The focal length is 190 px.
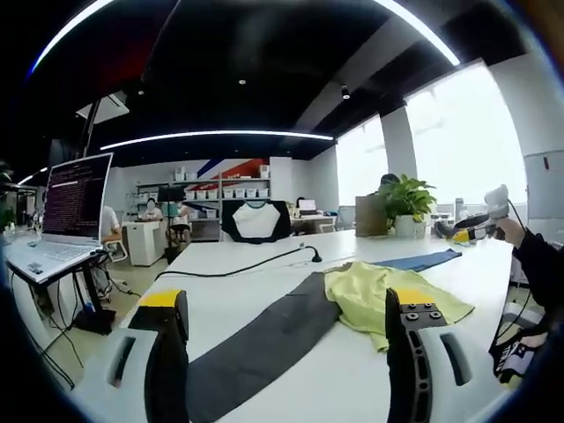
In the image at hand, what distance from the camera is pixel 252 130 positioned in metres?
3.66

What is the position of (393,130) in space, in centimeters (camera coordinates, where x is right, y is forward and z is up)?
(182.2, 263.2, 136.0)

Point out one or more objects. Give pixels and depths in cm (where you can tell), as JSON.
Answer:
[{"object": "laptop", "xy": [75, 206]}, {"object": "potted plant", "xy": [407, 206], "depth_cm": 87.6}, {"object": "yellow-green garment", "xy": [359, 295], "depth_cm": 32.6}, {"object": "white table", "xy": [264, 263]}]

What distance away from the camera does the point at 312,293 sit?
0.36 meters

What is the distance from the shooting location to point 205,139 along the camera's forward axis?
427.7 cm

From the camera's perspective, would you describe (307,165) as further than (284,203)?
Yes

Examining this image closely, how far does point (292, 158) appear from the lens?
5.75 metres

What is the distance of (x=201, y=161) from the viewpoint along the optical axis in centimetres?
506.4

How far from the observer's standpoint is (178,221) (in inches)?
146.01

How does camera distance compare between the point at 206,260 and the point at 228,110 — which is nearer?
the point at 206,260

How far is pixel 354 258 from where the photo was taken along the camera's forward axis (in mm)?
634

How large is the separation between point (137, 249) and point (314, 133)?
4577mm

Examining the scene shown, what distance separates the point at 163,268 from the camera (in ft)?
8.33

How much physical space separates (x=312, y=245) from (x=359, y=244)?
0.24m

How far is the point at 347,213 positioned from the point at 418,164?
1.41m

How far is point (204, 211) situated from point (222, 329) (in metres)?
5.07

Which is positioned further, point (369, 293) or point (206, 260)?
point (206, 260)

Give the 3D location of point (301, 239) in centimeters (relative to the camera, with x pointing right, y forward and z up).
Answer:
(8.2, 113.0, -18.4)
